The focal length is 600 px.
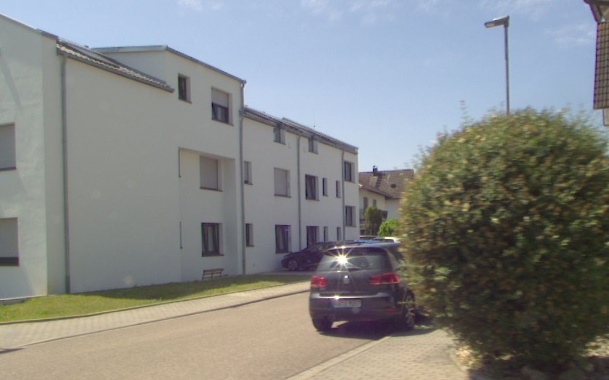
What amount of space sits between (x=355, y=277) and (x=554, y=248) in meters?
4.93

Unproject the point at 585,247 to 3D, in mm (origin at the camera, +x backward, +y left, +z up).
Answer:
(-5170, -2444, -478)

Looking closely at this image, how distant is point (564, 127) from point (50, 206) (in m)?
16.4

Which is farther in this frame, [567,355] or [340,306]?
[340,306]

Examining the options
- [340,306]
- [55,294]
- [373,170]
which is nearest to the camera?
[340,306]

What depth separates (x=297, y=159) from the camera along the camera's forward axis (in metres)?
33.8

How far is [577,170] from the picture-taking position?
5.37 meters

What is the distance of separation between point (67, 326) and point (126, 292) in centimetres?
683

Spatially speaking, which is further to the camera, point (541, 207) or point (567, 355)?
point (567, 355)

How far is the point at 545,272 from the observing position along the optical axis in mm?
5021

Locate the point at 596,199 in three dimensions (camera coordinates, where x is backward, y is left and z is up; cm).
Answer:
(-530, -258, -9)

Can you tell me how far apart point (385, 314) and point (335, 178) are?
28957 mm

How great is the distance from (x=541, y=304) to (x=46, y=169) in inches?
656

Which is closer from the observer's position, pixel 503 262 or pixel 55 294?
pixel 503 262

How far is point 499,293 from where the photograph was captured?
5323 millimetres

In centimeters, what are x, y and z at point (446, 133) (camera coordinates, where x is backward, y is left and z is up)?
(-620, -145, 55)

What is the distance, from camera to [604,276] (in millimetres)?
4983

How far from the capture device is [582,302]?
5.19 m

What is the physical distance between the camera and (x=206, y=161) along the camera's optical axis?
27.6 meters

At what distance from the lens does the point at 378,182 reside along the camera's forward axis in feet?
242

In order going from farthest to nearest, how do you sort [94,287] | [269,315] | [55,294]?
[94,287] > [55,294] > [269,315]

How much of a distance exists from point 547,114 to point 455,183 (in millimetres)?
1273

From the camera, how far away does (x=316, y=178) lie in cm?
3618
